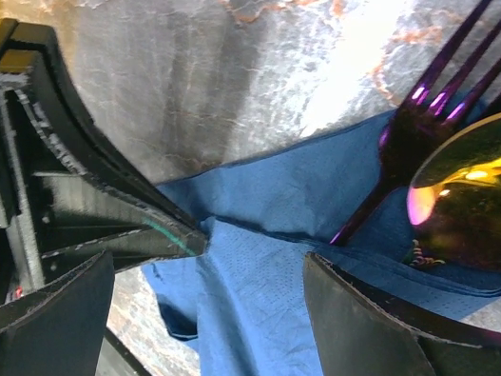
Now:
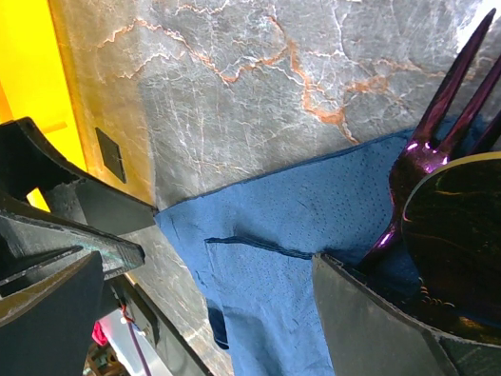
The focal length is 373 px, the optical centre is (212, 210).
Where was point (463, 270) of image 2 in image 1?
moved
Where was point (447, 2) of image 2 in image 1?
out of view
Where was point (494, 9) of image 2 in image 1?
out of view
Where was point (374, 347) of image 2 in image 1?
on the gripper
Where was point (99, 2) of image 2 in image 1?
out of view
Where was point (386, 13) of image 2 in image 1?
out of view
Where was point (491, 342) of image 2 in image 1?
on the gripper
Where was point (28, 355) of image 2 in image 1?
on the gripper
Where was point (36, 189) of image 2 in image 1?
out of view
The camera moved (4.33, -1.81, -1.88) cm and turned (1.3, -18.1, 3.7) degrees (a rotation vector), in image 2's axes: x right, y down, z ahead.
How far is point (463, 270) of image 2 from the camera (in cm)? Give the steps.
Same point in image 1: it moved, so can't triangulate
Depth ~ 9.5 cm
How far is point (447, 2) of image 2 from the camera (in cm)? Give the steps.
Same point in image 1: out of view, so can't triangulate
Depth ~ 8.0 cm
